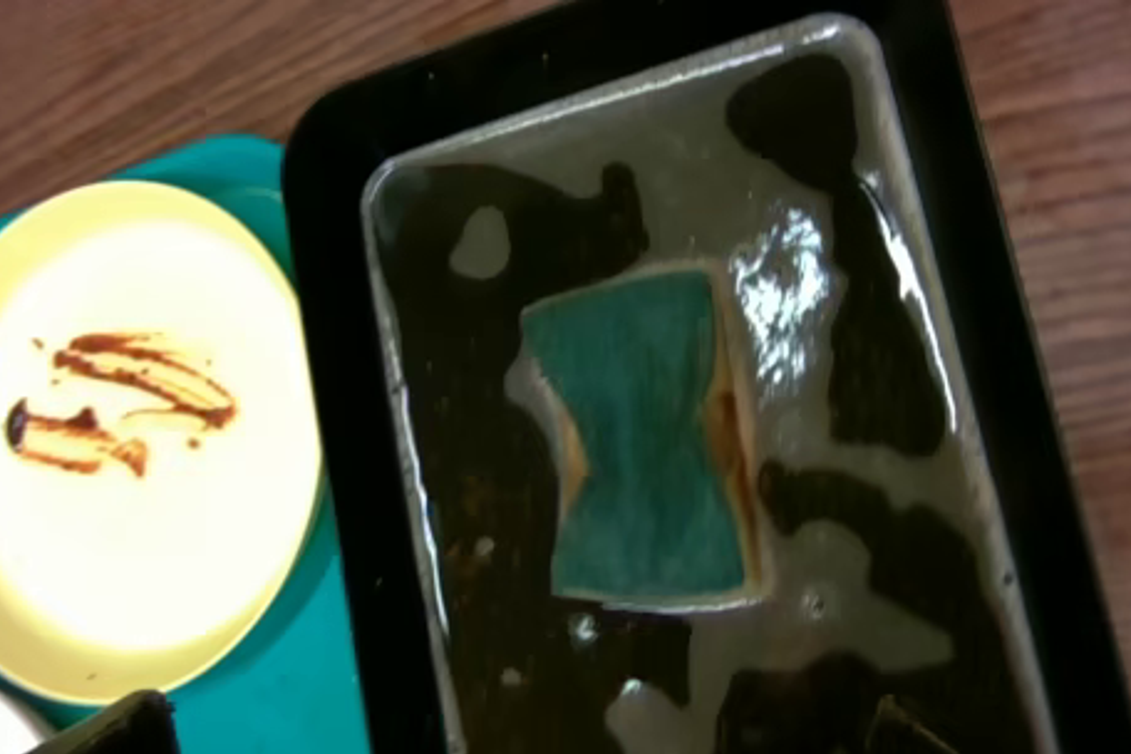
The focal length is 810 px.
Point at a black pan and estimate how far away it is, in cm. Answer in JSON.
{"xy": [350, 296], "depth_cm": 26.5}
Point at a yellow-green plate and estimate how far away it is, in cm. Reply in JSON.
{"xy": [115, 435], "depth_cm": 30.5}
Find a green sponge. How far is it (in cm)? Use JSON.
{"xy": [648, 445], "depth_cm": 22.1}
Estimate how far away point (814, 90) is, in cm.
23.7
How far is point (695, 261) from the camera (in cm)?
24.5
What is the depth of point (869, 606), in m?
0.224
